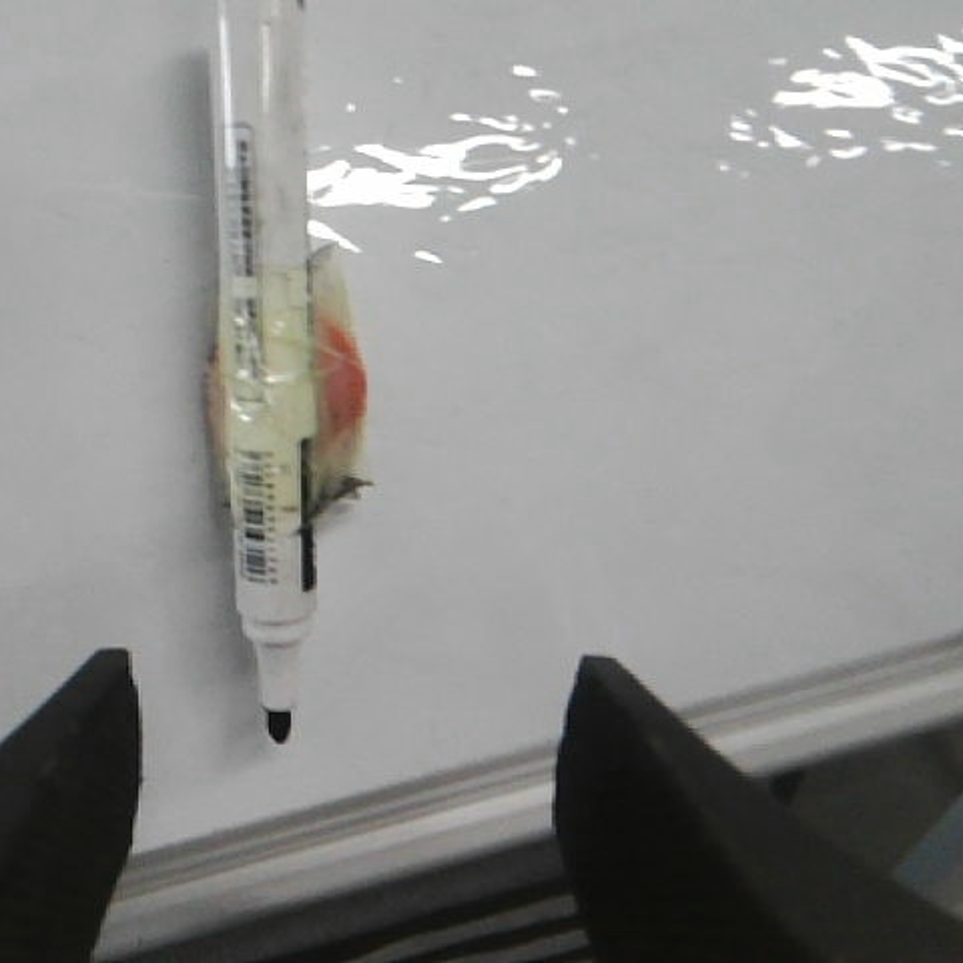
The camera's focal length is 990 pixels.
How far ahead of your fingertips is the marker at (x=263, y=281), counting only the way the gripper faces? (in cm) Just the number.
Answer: 6.6
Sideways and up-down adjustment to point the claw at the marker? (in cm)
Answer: left by 1.3 and up by 3.9
